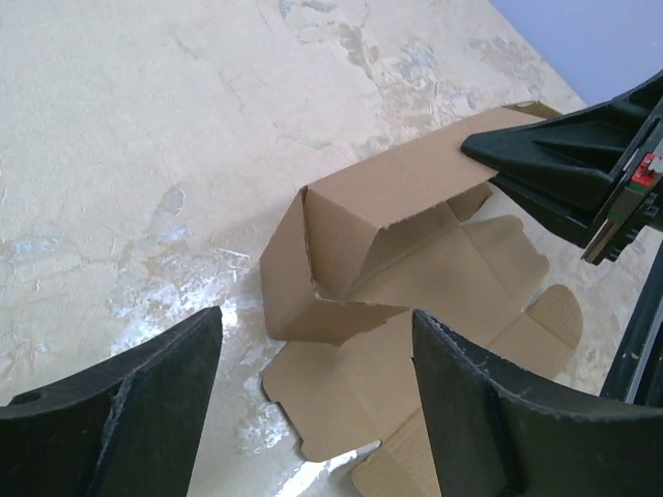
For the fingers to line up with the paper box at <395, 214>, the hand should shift 1.3 inches right.
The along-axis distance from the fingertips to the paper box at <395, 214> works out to 2.1 inches.
